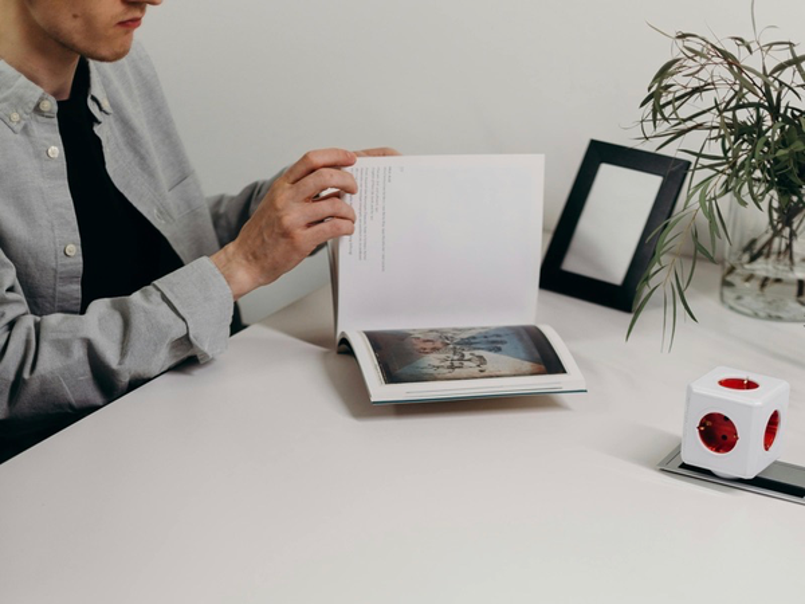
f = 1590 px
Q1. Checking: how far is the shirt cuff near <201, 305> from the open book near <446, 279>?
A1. 0.25m.

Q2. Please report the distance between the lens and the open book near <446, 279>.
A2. 1.61m.

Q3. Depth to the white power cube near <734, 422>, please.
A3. 1.34m.

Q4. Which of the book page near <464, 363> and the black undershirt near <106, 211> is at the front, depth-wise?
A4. The book page.

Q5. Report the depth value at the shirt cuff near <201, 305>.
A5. 1.54m.

